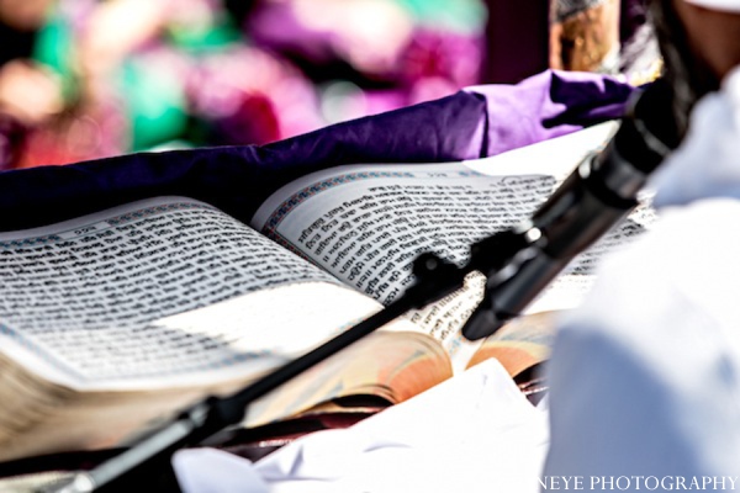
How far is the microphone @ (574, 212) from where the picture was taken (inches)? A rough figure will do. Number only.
40
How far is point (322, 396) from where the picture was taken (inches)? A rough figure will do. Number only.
51
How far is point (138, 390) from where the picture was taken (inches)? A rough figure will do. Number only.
48
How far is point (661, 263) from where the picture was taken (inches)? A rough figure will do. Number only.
37
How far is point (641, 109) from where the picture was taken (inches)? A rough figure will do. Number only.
39
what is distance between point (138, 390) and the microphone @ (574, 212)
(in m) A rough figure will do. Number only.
0.41
